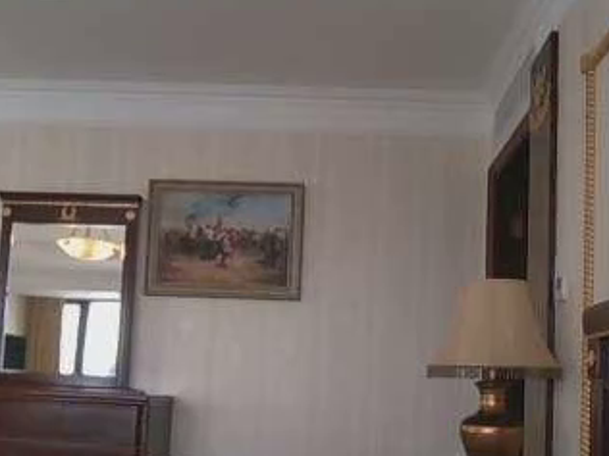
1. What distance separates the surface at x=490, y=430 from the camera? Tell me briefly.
Looks like 2.29 m.
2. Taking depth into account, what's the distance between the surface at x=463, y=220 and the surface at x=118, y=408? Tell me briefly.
~1.89 m
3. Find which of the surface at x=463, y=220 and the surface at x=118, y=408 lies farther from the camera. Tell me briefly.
Farther: the surface at x=463, y=220
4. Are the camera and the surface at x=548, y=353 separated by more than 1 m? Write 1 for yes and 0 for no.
1
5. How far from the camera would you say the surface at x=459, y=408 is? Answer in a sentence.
The camera is 3.58 m from the surface at x=459, y=408.
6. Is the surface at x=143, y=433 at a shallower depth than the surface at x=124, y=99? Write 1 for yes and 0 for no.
1
